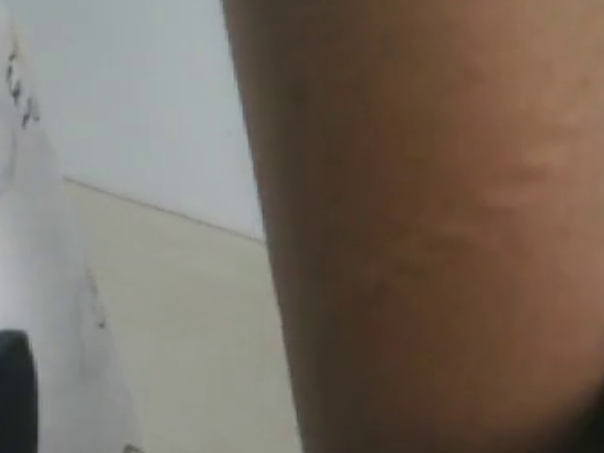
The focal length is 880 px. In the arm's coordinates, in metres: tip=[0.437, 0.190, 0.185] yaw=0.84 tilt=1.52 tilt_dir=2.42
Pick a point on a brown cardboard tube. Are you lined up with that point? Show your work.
Brown cardboard tube: pixel (435, 106)
Spot straight below the gripper: (344, 394)
Offset right in the image ≈ 0.016 m
Offset up in the image ≈ -0.013 m, after correcting for the viewing angle (in raw pixels, the point is above the landing spot)
Image right, in the arm's axes = (cos(yaw), sin(yaw)) = (cos(0.84), sin(0.84)) = (0.667, 0.745)
Image up, in the arm's axes = (-sin(yaw), cos(yaw)) = (-0.745, 0.667)
Move = offset right × image right + offset up × image up = 0.016 × (0.667, 0.745) + (-0.013) × (-0.745, 0.667) = (0.020, 0.003) m
Target = tip + move = (0.437, 0.190) + (0.020, 0.003) = (0.457, 0.193) m
Length of the move = √(0.020² + 0.003²) = 0.02022 m
Lined up (within 0.02 m)? 0.02022 ≥ 0.02, so no
